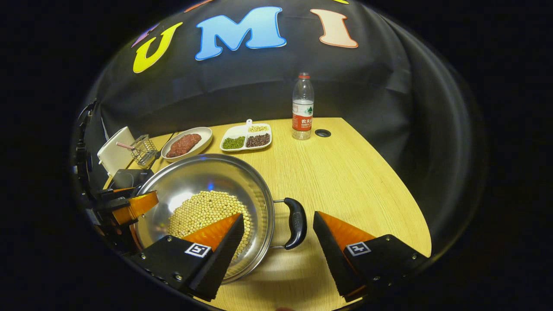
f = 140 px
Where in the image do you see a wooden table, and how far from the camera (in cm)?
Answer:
345,172, 28.6 centimeters
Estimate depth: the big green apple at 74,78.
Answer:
no big green apple visible
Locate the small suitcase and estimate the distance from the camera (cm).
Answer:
small suitcase not visible
